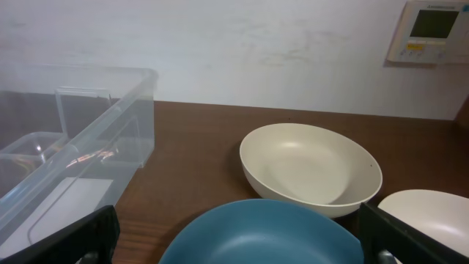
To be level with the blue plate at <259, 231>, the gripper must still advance 126 millimetres.
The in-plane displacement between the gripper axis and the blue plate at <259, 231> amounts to 30 millimetres to the right and 143 millimetres down.
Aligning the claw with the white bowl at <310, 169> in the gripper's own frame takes 130 millimetres to the right and 154 millimetres down.
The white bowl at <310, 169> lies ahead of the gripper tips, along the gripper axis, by 268 millimetres.
